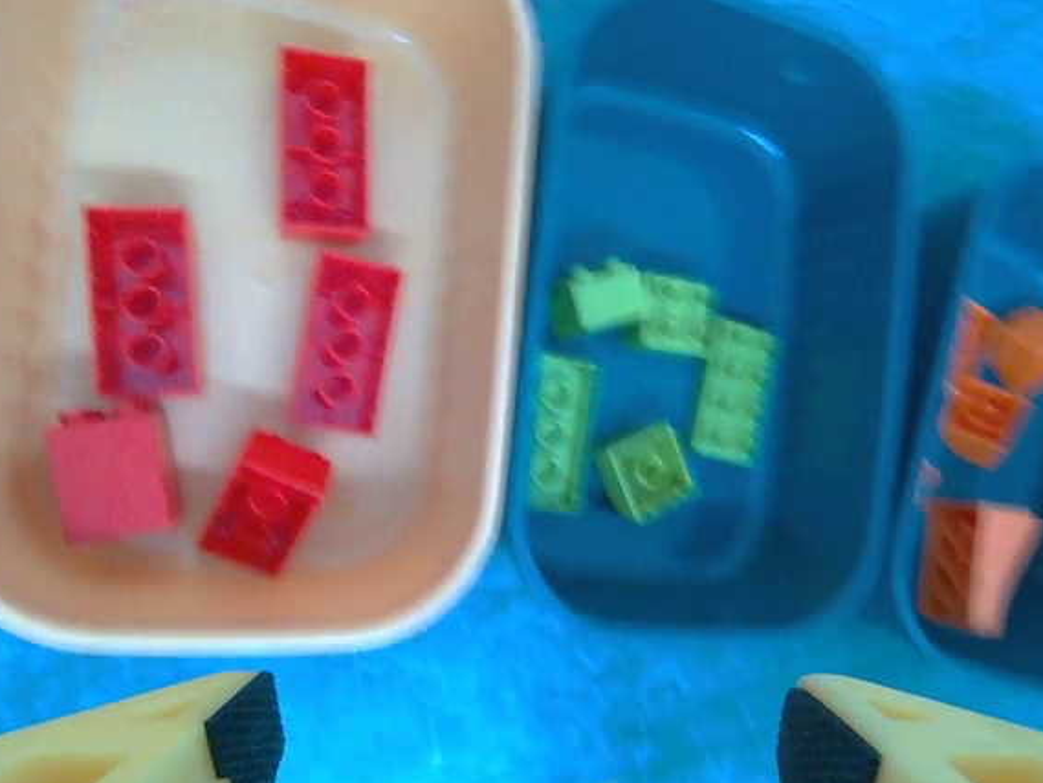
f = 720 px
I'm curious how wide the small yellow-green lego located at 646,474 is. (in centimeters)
3.6 centimeters
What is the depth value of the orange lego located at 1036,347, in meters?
0.377 meters
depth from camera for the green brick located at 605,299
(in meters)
0.287 meters
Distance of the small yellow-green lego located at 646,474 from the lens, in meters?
0.306 meters
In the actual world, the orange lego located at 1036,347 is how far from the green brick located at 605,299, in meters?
0.256 meters
